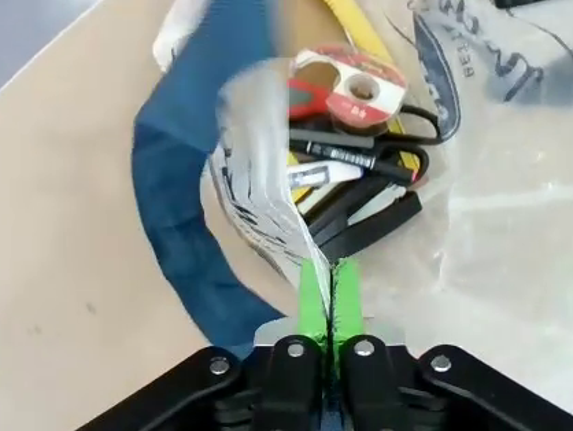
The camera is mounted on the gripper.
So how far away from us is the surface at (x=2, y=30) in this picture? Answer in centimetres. ~111.3 cm
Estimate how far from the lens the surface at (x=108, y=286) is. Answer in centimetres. ~40.4 cm
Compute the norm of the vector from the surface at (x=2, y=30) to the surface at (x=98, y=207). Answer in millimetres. ~1055 mm
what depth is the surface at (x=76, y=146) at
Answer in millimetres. ~388 mm
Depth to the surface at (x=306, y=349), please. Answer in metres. ~0.113 m
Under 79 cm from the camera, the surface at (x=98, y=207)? yes
